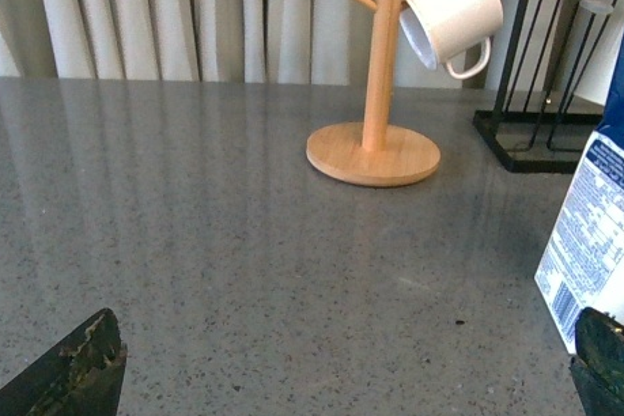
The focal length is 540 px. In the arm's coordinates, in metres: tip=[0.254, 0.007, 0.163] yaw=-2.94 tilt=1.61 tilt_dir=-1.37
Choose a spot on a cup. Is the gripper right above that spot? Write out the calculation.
Cup: at (454, 14)
Spot straight below the gripper: below the image
Gap right in the image ≈ 0.127 m
Gap up in the image ≈ 0.381 m
Image right, in the arm's axes = (cos(yaw), sin(yaw)) = (cos(-2.94), sin(-2.94)) = (-0.980, -0.200)
Image up, in the arm's axes = (-sin(yaw), cos(yaw)) = (0.200, -0.980)
Move = gap right × image right + gap up × image up = 0.127 × (-0.980, -0.200) + 0.381 × (0.200, -0.980) = (-0.048, -0.399) m
Target = tip + move = (0.254, 0.007) + (-0.048, -0.399) = (0.206, -0.392) m
Length of the move = √((-0.048)² + (-0.399)²) = 0.402 m
Lined up (within 0.02 m)? 0.402 ≥ 0.02, so no
